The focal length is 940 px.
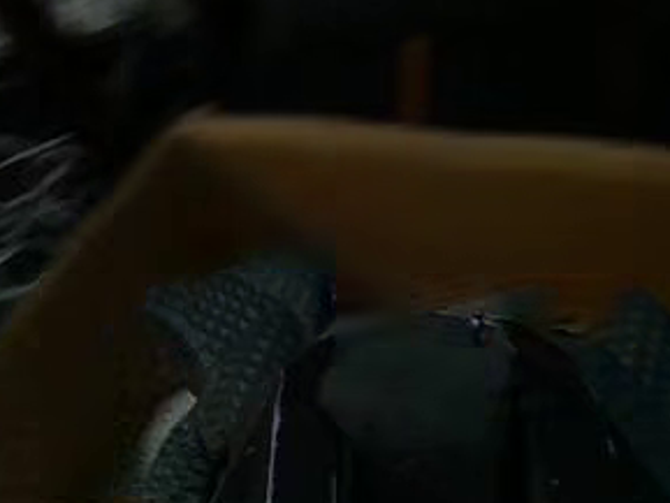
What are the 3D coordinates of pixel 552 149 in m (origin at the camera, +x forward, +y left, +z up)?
(0.463, -0.106, 0.049)

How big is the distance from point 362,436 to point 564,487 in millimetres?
20

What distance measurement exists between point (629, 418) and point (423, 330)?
2.9 centimetres

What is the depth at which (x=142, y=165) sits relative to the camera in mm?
546

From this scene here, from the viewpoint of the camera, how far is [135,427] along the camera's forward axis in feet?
1.826

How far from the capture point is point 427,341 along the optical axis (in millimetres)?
95

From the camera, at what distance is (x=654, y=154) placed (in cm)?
44.9

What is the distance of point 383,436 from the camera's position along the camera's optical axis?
3.42 inches

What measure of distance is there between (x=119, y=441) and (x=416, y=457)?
48.9 centimetres

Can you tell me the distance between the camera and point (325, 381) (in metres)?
0.093

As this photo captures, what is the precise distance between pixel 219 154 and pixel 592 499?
50.2 centimetres

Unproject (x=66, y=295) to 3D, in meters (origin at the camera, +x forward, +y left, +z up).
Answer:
(0.499, 0.142, -0.024)

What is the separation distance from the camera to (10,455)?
18.95 inches

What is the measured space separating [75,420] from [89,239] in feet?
0.324

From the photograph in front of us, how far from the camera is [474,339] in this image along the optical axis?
0.313 feet

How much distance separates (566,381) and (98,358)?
1.529 ft

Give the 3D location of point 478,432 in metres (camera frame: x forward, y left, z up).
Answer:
(0.086, -0.013, -0.016)

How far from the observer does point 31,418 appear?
1.604 feet
